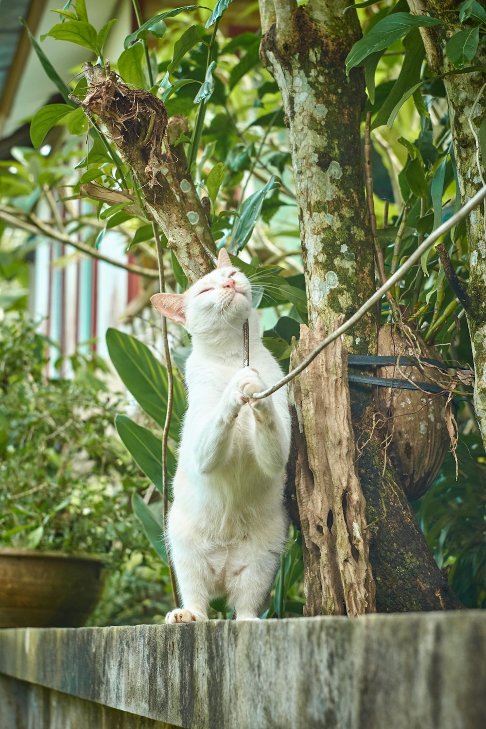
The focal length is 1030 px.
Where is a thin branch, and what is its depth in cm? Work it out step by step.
Location: (167, 415)
Edge pixels: (153, 222), (176, 604)
Span in pixels = √((176 − 153)² + (604 − 222)²) = 383 px
Real span ≈ 54.5 cm
Distance from the camera = focal length × real span ÷ span in pixels = 1030 × 54.5 ÷ 383 = 146.6 cm
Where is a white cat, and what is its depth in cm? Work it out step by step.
Location: (227, 453)
Edge pixels: (221, 249), (236, 616)
Span in pixels = √((236 − 221)² + (616 − 249)²) = 367 px
Real span ≈ 46.7 cm
Distance from the camera = focal length × real span ÷ span in pixels = 1030 × 46.7 ÷ 367 = 131.1 cm
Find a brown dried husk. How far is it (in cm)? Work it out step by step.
Location: (412, 413)
Edge pixels: (390, 324), (423, 494)
Span in pixels = √((423 − 390)² + (494 − 324)²) = 173 px
Real span ≈ 21.4 cm
Distance from the camera = focal length × real span ÷ span in pixels = 1030 × 21.4 ÷ 173 = 127.4 cm
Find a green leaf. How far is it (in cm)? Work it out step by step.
Location: (146, 378)
Edge pixels: (109, 329), (178, 437)
Span in pixels = √((178 − 109)² + (437 − 329)²) = 128 px
Real span ≈ 19.2 cm
Distance from the camera = focal length × real span ÷ span in pixels = 1030 × 19.2 ÷ 128 = 154.5 cm
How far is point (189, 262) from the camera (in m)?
1.40
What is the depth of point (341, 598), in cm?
117.1
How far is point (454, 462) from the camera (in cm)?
148.0
